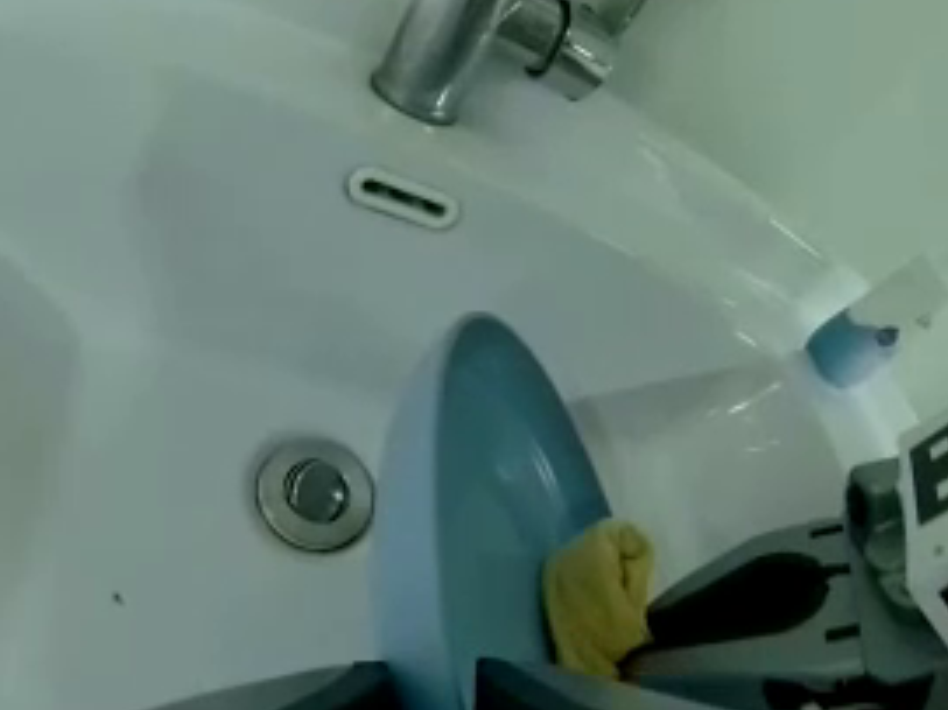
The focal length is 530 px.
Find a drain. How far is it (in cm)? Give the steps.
Pixel: (313, 484)
Endpoints: (314, 438), (314, 550)
Apparent size = 550 − 438 = 112 px
Physical size ≈ 5.8 cm
Depth = focal length × physical size / apparent size = 530 × 5.8 / 112 = 27.4 cm
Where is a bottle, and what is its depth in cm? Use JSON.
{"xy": [855, 341], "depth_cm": 33.1}
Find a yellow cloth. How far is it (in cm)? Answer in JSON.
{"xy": [599, 620], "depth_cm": 20.1}
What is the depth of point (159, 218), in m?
0.221
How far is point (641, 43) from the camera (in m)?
0.371
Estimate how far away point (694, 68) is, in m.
0.386
